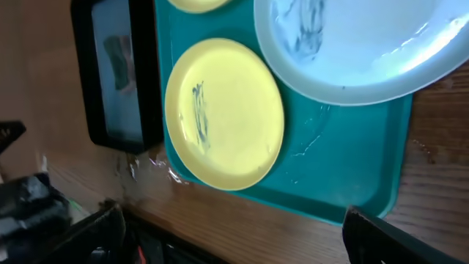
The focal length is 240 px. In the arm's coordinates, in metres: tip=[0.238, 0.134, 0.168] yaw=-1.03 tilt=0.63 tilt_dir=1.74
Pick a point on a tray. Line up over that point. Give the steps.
Tray: pixel (335, 171)
Going straight down, the gripper lands at: (331, 135)
Offset right in the picture ≈ 0.008 m
Offset up in the picture ≈ -0.035 m
Picture right, in the arm's axes = (cos(yaw), sin(yaw)) = (cos(-1.03), sin(-1.03)) = (0.515, -0.857)
Picture up, in the arm's axes = (-sin(yaw), cos(yaw)) = (0.857, 0.515)
Move = offset right × picture right + offset up × picture up = 0.008 × (0.515, -0.857) + (-0.035) × (0.857, 0.515) = (-0.026, -0.025) m
New position = tip + move = (0.238, 0.134) + (-0.026, -0.025) = (0.212, 0.109) m
Length of the move = √((-0.026)² + (-0.025)²) = 0.036 m
Lined up to begin with (within 0.02 m)? 0.036 ≥ 0.02, so no
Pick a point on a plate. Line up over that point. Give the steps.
Plate: pixel (223, 108)
Going straight down, the gripper lands at: (331, 135)
Offset right in the picture ≈ -0.133 m
Offset up in the picture ≈ 0.017 m
Picture right, in the arm's axes = (cos(yaw), sin(yaw)) = (cos(-1.03), sin(-1.03)) = (0.515, -0.857)
Picture up, in the arm's axes = (-sin(yaw), cos(yaw)) = (0.857, 0.515)
Move = offset right × picture right + offset up × picture up = -0.133 × (0.515, -0.857) + 0.017 × (0.857, 0.515) = (-0.054, 0.123) m
New position = tip + move = (0.238, 0.134) + (-0.054, 0.123) = (0.184, 0.257) m
Length of the move = √((-0.054)² + 0.123²) = 0.134 m
Lined up to begin with (within 0.02 m)? 0.134 ≥ 0.02, so no
